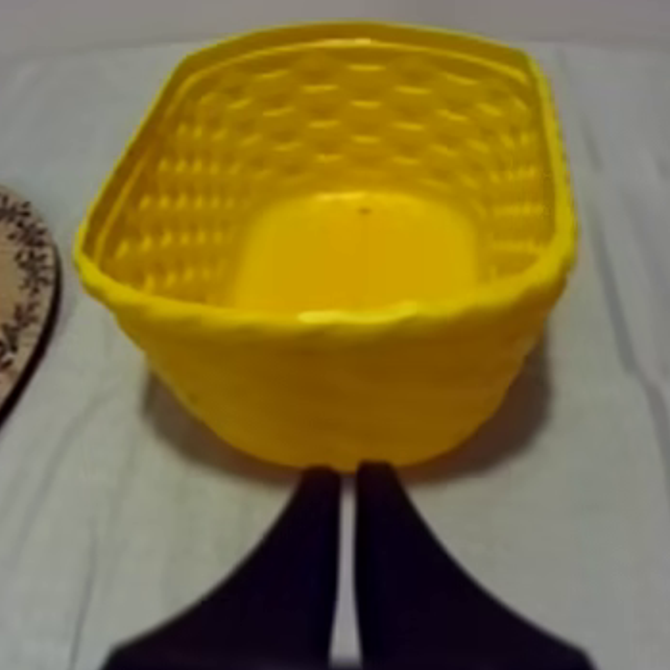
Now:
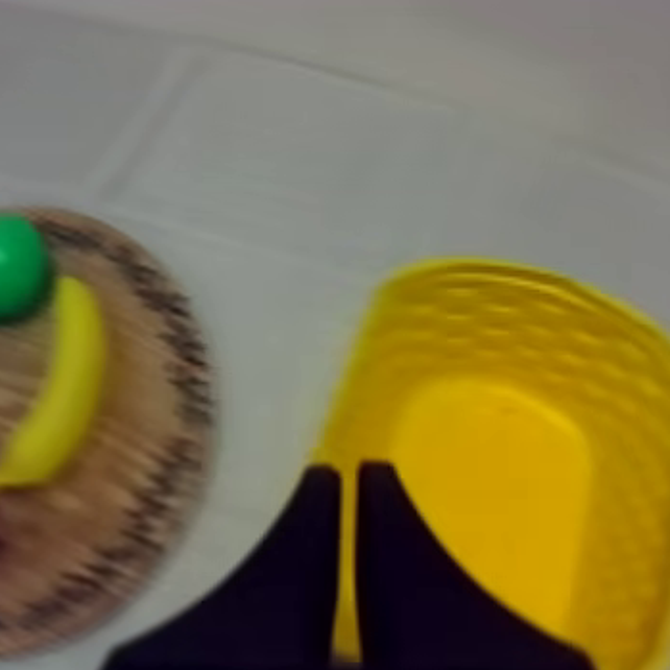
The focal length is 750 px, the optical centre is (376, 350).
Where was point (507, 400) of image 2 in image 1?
[364, 206]
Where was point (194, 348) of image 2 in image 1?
[36, 234]
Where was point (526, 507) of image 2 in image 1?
[408, 284]
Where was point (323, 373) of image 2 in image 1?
hidden
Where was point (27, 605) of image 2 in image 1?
out of view
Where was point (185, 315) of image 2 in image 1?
[27, 214]
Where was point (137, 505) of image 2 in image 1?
out of view
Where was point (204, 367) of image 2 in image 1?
[43, 245]
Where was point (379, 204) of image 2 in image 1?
hidden
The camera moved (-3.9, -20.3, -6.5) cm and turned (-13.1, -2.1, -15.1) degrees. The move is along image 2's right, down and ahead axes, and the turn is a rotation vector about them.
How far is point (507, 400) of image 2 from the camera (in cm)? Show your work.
Same point in image 1: (364, 206)
Lens distortion: small
Without the rotation = (364, 206) rotated by (13.1, 2.1, 15.1) degrees = (456, 24)
Shift in y = 24 − 400 = -376 px
Pixels from centre = 24 − 350 = -326 px
Depth = (focal length × move down − pixels from centre × move ahead) ÷ shift = (750 × (-20.3) − (-326) × (-6.5)) ÷ (-376) = (-15225 − 2119) ÷ (-376) = -17344 ÷ (-376) = 46.1 cm
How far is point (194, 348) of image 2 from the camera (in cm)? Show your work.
Same point in image 1: (36, 234)
Lens distortion: too large to triangulate
Depth by eye ≈ 44.5 cm
